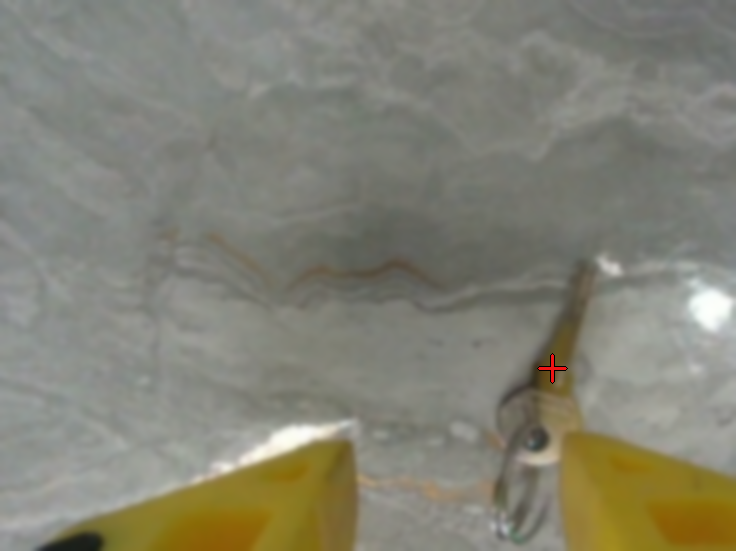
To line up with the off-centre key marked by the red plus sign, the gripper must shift right.
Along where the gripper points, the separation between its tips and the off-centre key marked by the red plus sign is 1.1 inches.
